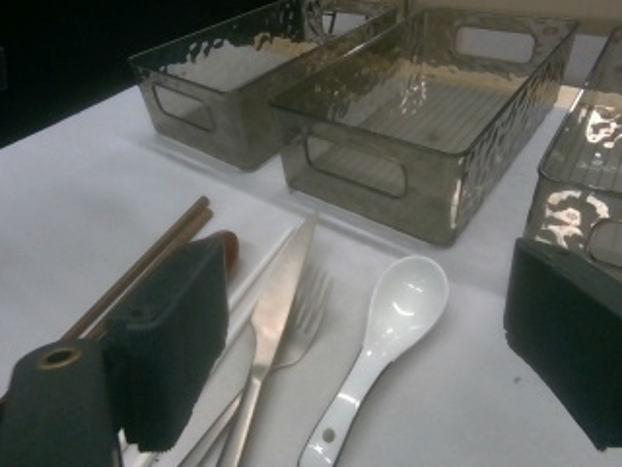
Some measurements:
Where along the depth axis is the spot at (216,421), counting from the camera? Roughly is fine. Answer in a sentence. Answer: The distance between the lens and the spot at (216,421) is 222 mm.
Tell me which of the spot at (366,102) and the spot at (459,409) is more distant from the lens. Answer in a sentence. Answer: Comparing how far the spot at (366,102) and the spot at (459,409) are from the camera, the farther is the spot at (366,102).
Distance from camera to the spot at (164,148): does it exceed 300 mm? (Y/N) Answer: Y
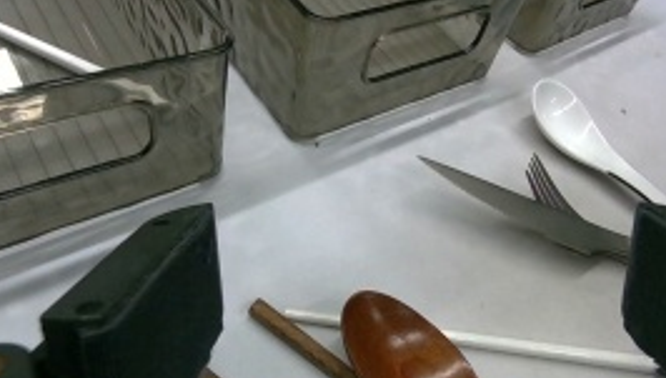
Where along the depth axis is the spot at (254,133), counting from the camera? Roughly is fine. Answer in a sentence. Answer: The distance between the lens and the spot at (254,133) is 285 mm.
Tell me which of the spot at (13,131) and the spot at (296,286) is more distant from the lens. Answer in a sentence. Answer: Comparing how far the spot at (13,131) and the spot at (296,286) are from the camera, the farther is the spot at (296,286).
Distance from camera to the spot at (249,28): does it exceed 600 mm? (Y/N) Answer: N
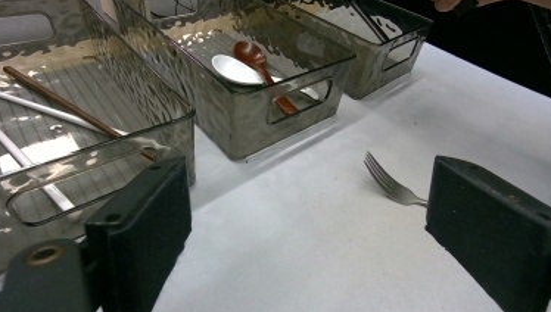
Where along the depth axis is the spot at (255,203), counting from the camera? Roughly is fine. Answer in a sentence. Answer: The distance between the lens and the spot at (255,203) is 270 mm.
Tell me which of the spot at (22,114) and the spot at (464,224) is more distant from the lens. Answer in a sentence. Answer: Comparing how far the spot at (22,114) and the spot at (464,224) are from the camera, the farther is the spot at (22,114).
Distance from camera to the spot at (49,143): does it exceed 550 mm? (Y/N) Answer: N
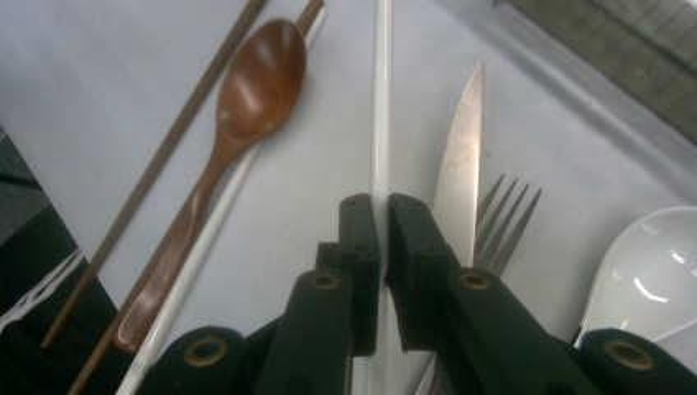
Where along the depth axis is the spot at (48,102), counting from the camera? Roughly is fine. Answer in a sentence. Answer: The distance between the lens and the spot at (48,102) is 222 mm.
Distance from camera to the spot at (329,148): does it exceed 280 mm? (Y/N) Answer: N
